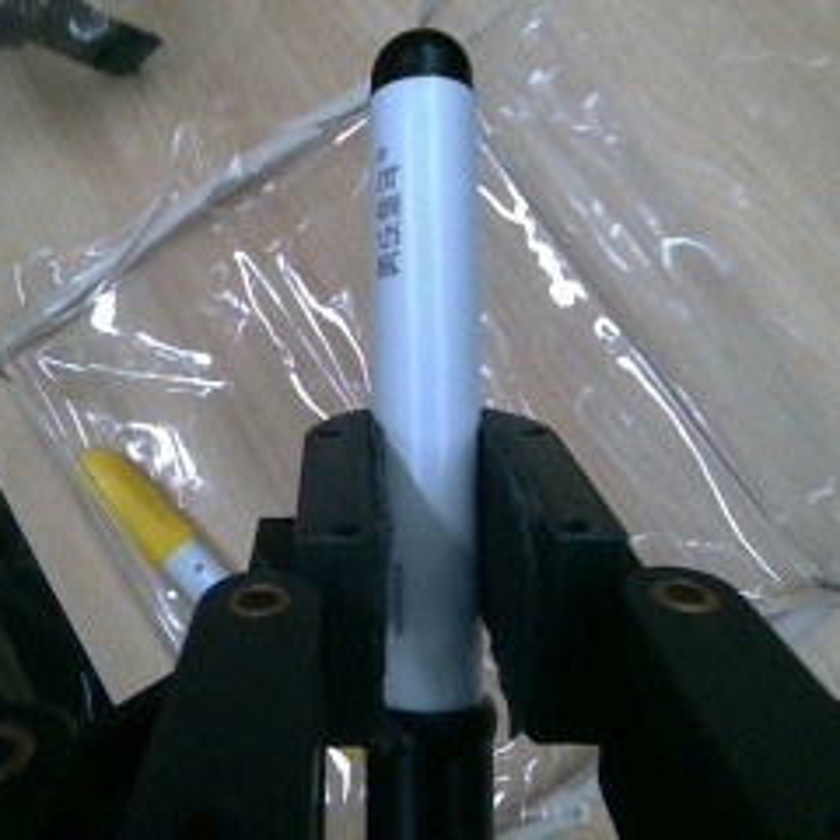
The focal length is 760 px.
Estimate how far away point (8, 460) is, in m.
0.270
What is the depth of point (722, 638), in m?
0.065
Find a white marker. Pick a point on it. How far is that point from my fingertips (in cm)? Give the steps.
Where the fingertips would meet: pixel (419, 464), depth ≈ 11.2 cm
White marker: pixel (425, 183), depth ≈ 10.7 cm
Forward = object depth - fingertip depth = 10.7 - 11.2 = -0.5 cm
Right of the fingertips ≈ 0.1 cm
Down from the fingertips ≈ -4.0 cm
Straight-line distance = sqrt(forward^2 + right^2 + down^2) = sqrt((-0.5)^2 + 0.1^2 + (-4.0)^2) = 4.0 cm
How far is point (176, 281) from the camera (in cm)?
27.6
